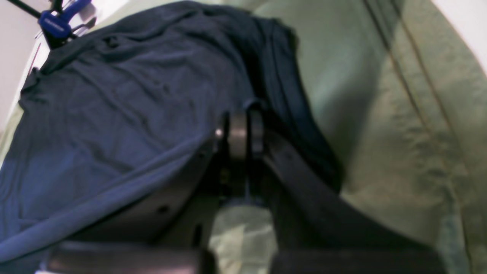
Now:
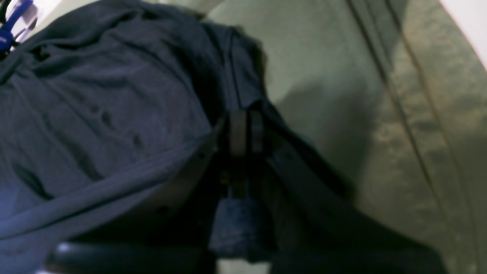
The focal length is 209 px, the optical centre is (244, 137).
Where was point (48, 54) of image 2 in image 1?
[118, 44]
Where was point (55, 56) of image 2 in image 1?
[125, 45]
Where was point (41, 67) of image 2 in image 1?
[112, 53]
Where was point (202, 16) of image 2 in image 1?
[250, 12]
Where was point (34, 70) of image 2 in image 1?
[104, 56]
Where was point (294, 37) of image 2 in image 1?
[321, 25]
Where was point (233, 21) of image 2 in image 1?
[274, 15]
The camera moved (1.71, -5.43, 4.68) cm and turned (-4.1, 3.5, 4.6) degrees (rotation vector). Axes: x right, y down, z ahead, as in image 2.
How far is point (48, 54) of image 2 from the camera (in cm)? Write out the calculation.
Same point in image 1: (118, 44)
Lens distortion: small
With the camera's turn undone = (118, 44) rotated by (4.1, -3.5, -4.6) degrees = (87, 33)
Shift in x = 87 − 48 = 39 px
Pixels from centre = 87 − 244 = -157 px
Depth = (focal length × move right − pixels from centre × move ahead) / shift = (209 × 1.71 − (-157) × 4.68) / 39 = (357.39 − (-734.76)) / 39 = 1092.15 / 39 = 28.0 cm
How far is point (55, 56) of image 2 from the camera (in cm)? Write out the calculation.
Same point in image 1: (125, 45)
Lens distortion: small
With the camera's turn undone = (125, 45) rotated by (4.1, -3.5, -4.6) degrees = (95, 34)
Shift in x = 95 − 55 = 40 px
Pixels from centre = 95 − 244 = -149 px
Depth = (focal length × move right − pixels from centre × move ahead) / shift = (209 × 1.71 − (-149) × 4.68) / 40 = (357.39 − (-697.32)) / 40 = 1054.71 / 40 = 26.4 cm
